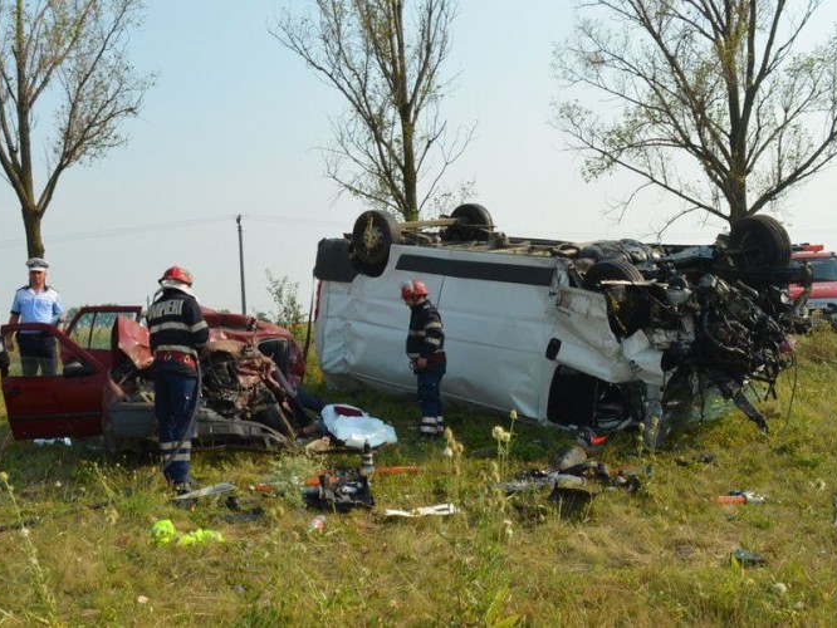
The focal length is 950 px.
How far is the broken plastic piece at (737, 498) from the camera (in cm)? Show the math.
Edge pixels: (715, 497), (765, 497)
Physical size ≈ 36.0 cm
Size in pixels = 765 - 715 = 50 px
Depth = focal length * physical size / size in pixels = 950 * 36.0 / 50 = 684.0 cm
